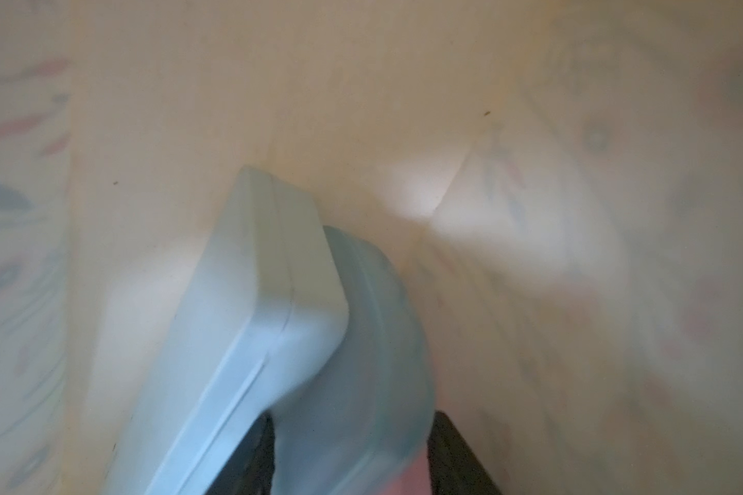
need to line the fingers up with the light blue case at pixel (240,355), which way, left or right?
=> left
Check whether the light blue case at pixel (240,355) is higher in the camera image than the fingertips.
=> yes
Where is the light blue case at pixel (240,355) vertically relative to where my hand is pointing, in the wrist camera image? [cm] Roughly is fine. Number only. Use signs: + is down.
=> -3
